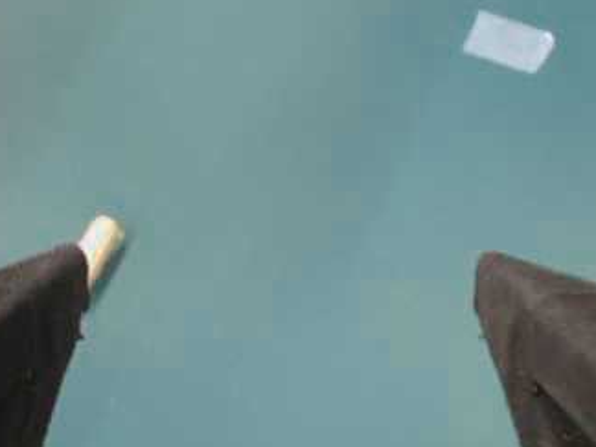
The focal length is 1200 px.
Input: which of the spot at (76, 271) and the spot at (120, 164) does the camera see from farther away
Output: My answer is the spot at (120, 164).
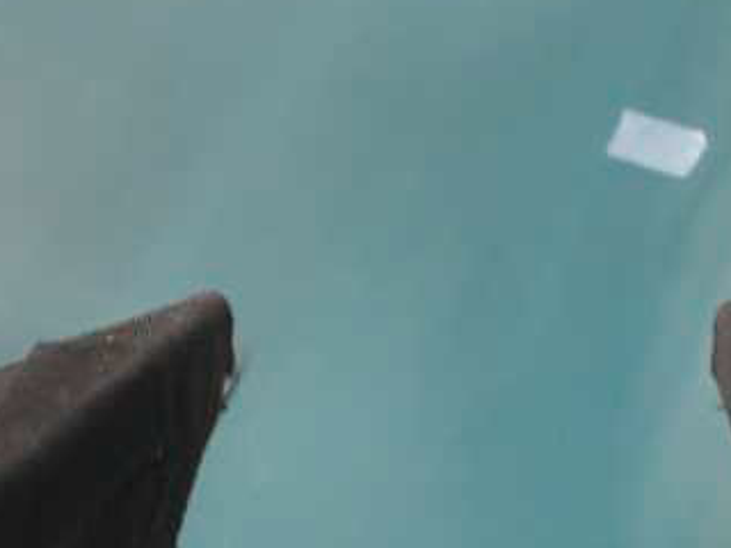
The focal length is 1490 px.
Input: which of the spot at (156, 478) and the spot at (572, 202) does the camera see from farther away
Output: My answer is the spot at (572, 202).
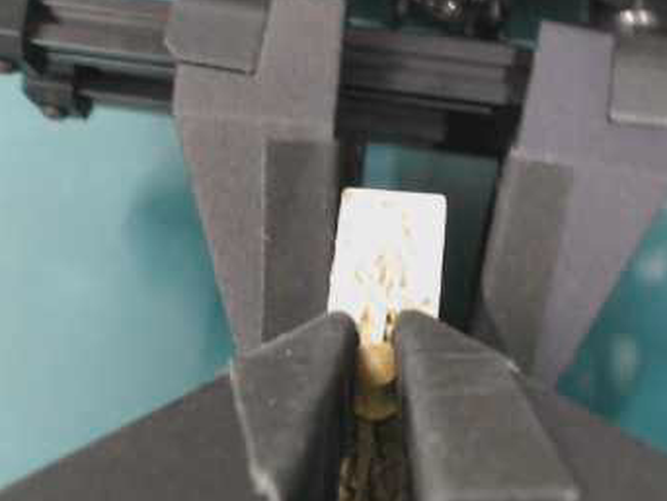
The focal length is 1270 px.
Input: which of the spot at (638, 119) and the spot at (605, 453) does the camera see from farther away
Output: My answer is the spot at (638, 119).
